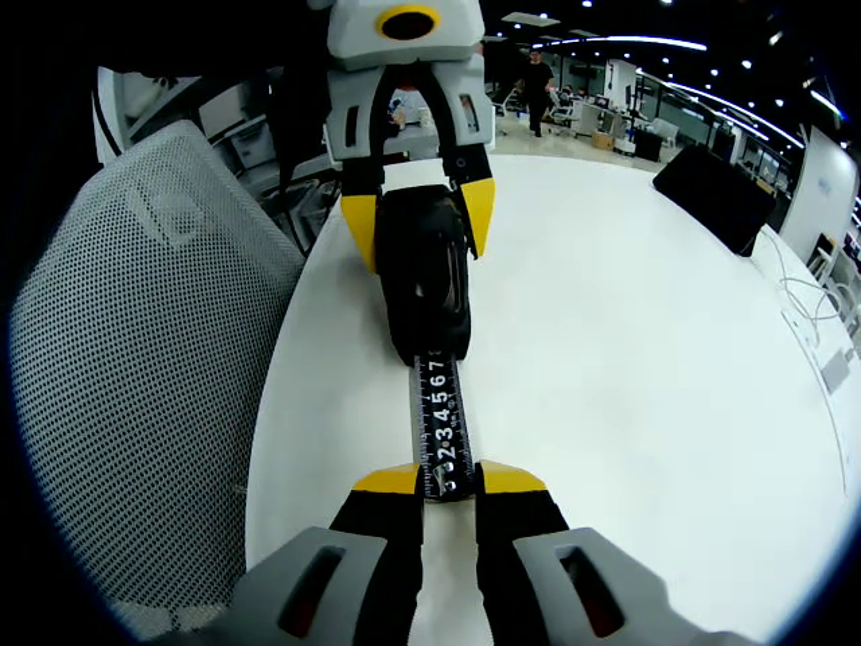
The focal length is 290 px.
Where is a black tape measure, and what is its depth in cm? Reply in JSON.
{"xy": [444, 440], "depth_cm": 12.8}
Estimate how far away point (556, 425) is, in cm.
13.7
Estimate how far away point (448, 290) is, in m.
0.135
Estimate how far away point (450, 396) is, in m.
0.143
